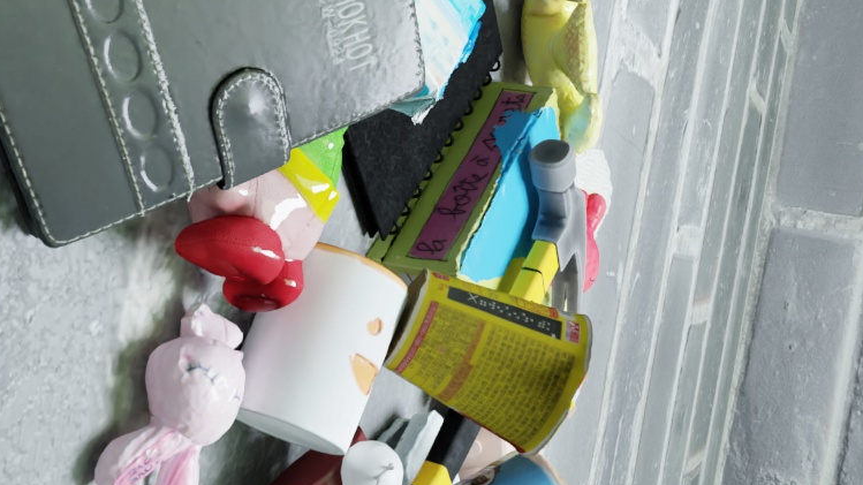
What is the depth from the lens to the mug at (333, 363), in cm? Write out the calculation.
Opposite edges: (353, 252), (280, 439)
Physical span across the view: about 12.0 cm
Apparent span = sqrt((353 - 280)^2 + (439 - 252)^2) = 201 px
Focal length: about 1060 px
Distance = focal length * physical span / apparent span = 1060 * 12.0 / 201 = 63.3 cm
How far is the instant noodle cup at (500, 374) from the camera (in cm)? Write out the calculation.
Opposite edges: (399, 328), (578, 391)
Physical span across the view: about 12.2 cm
Apparent span = sqrt((578 - 399)^2 + (391 - 328)^2) = 190 px
Distance = focal length * physical span / apparent span = 1060 * 12.2 / 190 = 68.1 cm
